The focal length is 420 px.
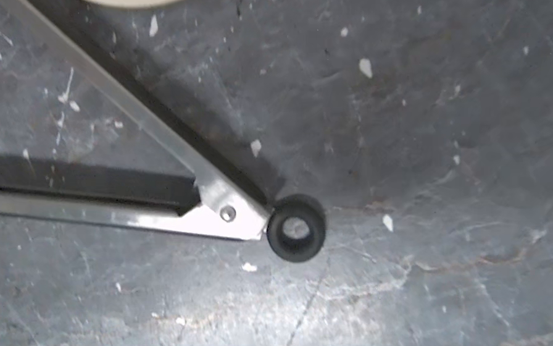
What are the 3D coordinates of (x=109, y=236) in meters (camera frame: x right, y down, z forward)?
(-0.076, 0.027, 0.180)

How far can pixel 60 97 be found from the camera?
6.81 inches

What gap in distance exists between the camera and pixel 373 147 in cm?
16.5

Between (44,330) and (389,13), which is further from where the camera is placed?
(44,330)

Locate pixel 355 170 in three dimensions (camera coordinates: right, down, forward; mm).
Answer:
(30, -1, 167)

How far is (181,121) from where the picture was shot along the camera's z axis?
167mm

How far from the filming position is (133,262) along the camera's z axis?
0.592ft

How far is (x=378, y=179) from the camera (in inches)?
6.56

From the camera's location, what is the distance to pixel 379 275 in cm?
17.2

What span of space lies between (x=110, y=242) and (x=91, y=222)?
15 millimetres

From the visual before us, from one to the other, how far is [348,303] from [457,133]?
75 mm

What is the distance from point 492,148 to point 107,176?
155 mm

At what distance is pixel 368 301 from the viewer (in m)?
0.17

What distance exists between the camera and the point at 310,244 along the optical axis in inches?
6.76

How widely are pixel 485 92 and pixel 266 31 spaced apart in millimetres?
84

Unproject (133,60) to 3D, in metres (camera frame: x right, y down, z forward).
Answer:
(-0.060, -0.043, 0.168)

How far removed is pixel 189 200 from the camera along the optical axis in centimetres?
17.4

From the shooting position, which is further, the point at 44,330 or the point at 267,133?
the point at 44,330

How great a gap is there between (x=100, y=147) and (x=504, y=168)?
0.16 meters

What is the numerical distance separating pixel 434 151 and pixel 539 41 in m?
0.05
